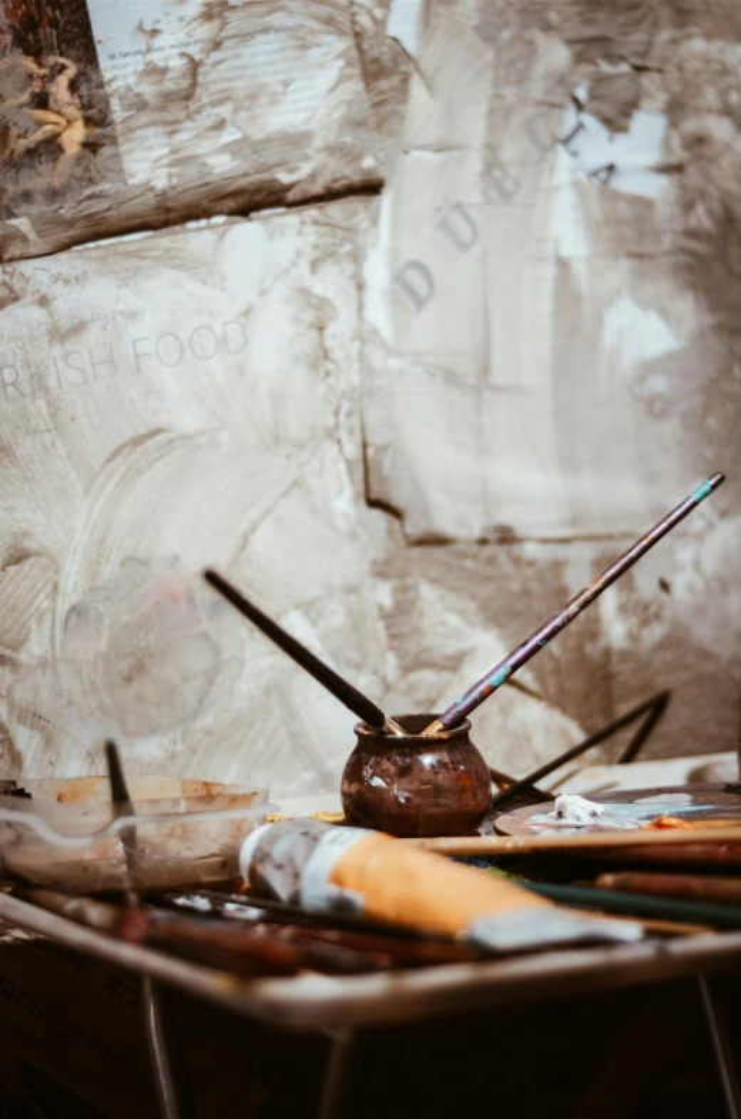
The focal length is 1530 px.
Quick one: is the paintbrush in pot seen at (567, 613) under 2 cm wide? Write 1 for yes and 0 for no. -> 1
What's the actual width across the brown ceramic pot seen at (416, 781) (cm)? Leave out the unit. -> 7.0
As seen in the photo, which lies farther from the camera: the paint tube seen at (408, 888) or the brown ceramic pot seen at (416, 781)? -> brown ceramic pot
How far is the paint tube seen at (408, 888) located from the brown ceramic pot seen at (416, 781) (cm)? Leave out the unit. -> 13.8
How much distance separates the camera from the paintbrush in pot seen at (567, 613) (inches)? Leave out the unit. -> 29.8
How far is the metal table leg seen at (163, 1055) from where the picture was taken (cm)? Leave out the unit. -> 69.9
